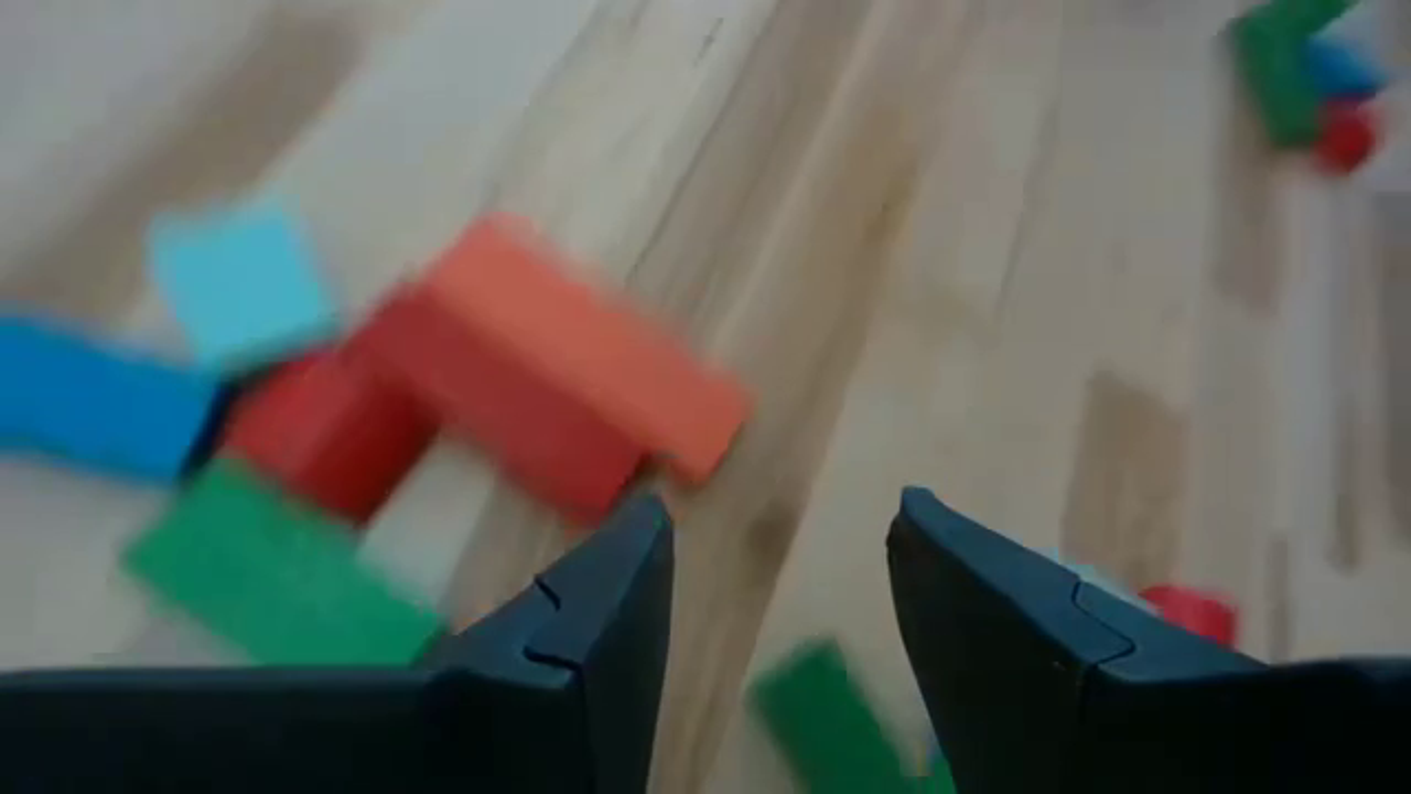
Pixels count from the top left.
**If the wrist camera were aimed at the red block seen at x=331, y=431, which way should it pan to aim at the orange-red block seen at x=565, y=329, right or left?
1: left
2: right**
2

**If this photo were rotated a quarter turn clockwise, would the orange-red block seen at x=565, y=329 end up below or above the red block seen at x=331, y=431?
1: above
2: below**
2

